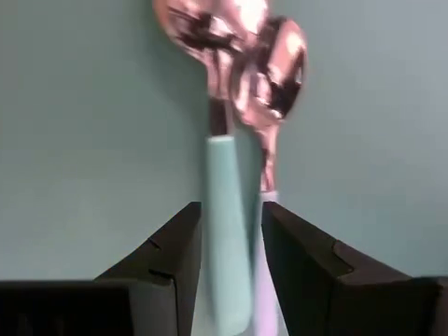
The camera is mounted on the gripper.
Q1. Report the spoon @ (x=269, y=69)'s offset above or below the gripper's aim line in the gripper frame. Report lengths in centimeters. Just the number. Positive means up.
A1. 5.0

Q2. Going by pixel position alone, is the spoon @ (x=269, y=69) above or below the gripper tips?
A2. above

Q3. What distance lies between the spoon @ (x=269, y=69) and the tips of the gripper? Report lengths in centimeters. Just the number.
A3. 6.9

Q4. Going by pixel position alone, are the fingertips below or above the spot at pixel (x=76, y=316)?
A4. above

